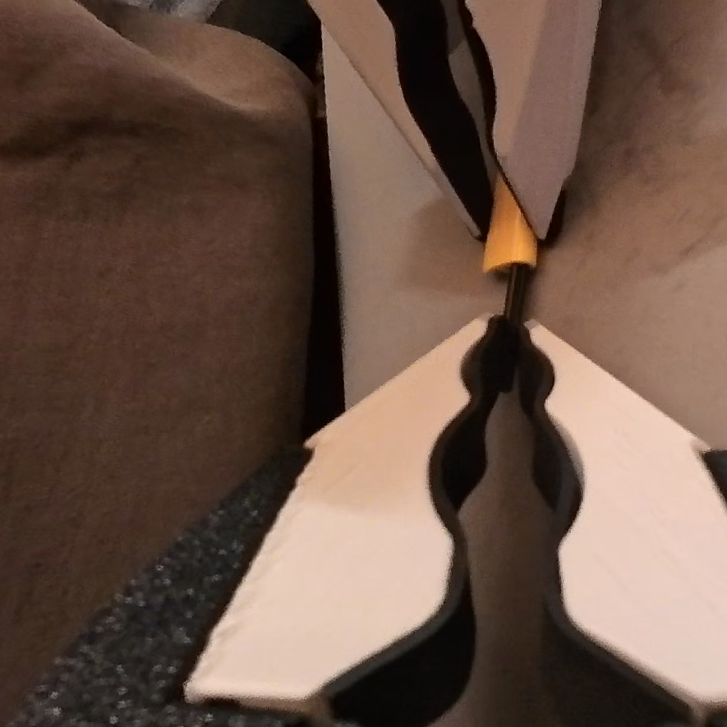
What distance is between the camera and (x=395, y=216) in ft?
0.65

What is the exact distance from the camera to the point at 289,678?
6.8 cm

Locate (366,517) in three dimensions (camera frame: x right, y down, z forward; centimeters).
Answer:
(0.2, 2.0, 8.5)

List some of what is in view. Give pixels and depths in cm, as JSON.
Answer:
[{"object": "black rod", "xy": [513, 291], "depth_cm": 15.1}]

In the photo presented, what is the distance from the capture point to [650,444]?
8.8 centimetres

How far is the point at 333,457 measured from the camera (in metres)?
0.10

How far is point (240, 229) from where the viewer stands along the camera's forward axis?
20.3 cm

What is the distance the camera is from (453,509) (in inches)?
3.30

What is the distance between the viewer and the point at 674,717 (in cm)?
5.8

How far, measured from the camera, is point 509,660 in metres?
0.14
